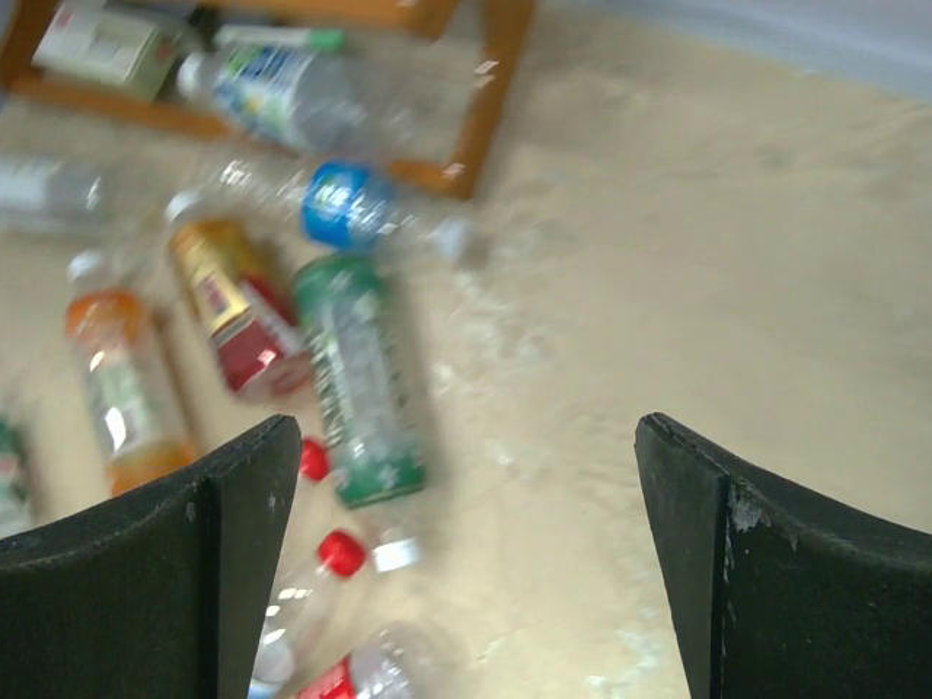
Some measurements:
<question>how far left or right do the fingers have to go to be in line with the bottle at (112, 331)
I need it in m.</question>
<answer>left 0.279 meters</answer>
<question>How deep is the bottle at (112, 331) relative to the fingertips, in the gripper's pointing direction (m)?</question>
<answer>about 0.239 meters</answer>
